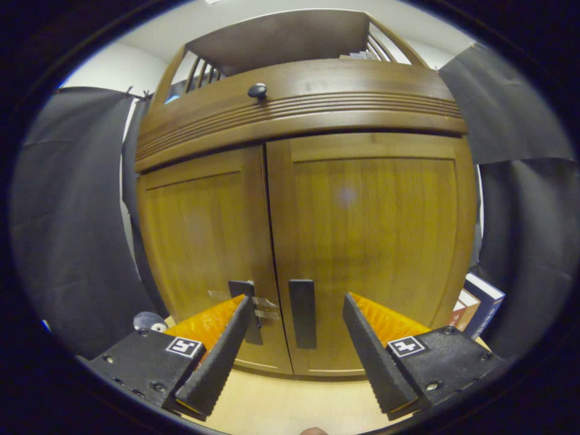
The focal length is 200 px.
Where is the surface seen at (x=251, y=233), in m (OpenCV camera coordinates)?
(-0.049, 0.023, 0.245)

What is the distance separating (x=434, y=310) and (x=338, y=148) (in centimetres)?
29.9

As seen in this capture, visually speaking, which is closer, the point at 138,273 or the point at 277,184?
the point at 277,184

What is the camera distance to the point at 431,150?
0.173m

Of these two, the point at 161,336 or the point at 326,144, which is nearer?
the point at 161,336

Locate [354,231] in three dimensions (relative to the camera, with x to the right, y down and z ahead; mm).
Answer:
(74, 18, 214)

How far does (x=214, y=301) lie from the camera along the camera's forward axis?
11.42 inches

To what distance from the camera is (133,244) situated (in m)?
0.758

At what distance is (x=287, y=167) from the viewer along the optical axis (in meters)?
0.217

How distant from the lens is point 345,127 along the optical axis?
191 mm

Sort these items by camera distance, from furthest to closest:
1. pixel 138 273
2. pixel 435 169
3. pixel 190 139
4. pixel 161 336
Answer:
1. pixel 138 273
2. pixel 190 139
3. pixel 435 169
4. pixel 161 336

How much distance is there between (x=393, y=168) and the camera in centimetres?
19.0

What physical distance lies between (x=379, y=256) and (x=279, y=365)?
350mm

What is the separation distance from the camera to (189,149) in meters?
0.235

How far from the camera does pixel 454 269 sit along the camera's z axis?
0.620ft

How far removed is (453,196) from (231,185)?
0.929 feet

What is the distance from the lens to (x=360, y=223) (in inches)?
8.29

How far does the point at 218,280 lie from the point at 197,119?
0.278 metres

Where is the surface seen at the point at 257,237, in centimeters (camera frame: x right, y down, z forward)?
(-4.2, 2.8, 24.4)

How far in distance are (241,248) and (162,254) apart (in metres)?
0.176

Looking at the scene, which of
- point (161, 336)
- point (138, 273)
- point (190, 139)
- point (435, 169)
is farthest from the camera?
point (138, 273)

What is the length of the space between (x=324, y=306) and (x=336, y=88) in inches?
12.79

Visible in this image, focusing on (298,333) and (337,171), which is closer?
(337,171)
